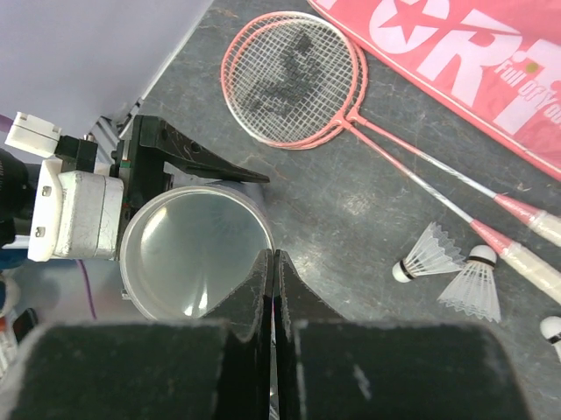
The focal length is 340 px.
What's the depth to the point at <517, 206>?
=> I'd estimate 14.8 in.
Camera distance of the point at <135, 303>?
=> It's about 5.9 in away.
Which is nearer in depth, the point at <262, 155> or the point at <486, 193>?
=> The point at <486, 193> is nearer the lens.
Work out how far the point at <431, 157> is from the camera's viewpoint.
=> It's about 17.1 in away.
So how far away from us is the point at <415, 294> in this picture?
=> It's about 16.8 in away.
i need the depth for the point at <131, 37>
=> About 25.8 in.
